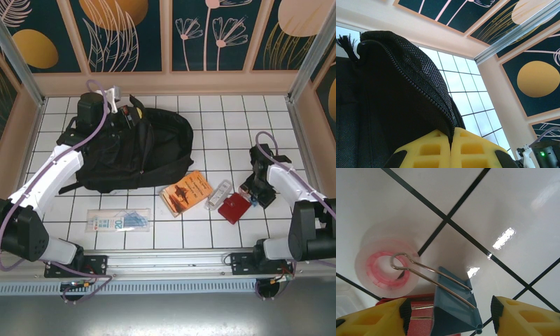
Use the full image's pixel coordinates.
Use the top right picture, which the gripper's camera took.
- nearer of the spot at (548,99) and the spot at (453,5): the spot at (453,5)
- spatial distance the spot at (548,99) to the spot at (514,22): 15.5 in
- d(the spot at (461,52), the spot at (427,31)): 10.6 in
